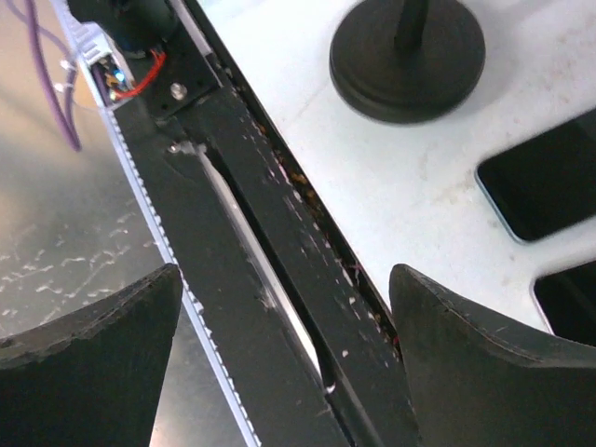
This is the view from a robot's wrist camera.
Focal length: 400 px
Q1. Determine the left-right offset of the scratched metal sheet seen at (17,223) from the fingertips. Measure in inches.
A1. left 10 in

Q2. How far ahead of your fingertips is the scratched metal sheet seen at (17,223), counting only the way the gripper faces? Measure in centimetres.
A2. about 17 cm

